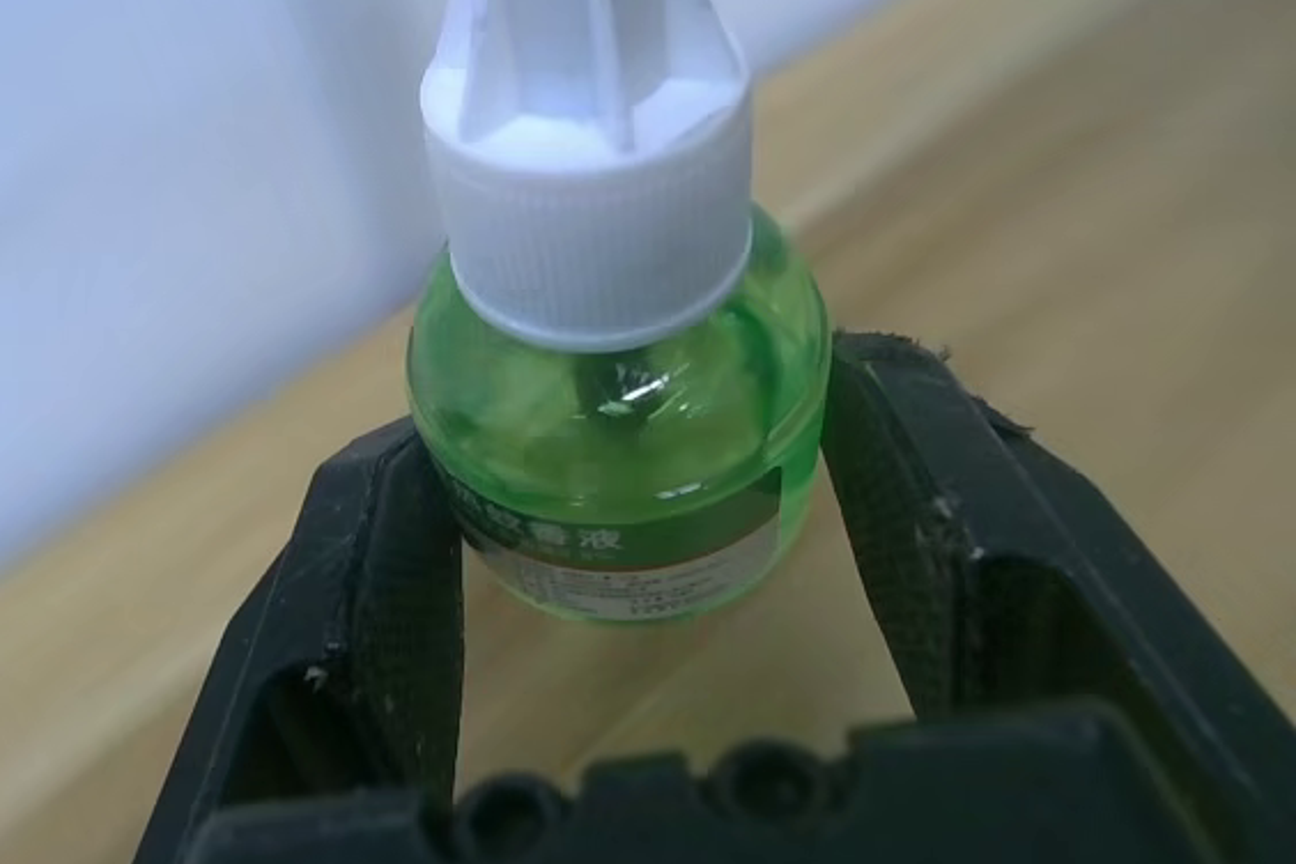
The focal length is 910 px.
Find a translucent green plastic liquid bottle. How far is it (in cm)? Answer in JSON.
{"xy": [630, 483], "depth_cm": 7.8}
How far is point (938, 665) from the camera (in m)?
0.07
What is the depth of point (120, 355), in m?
0.18
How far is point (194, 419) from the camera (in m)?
0.20
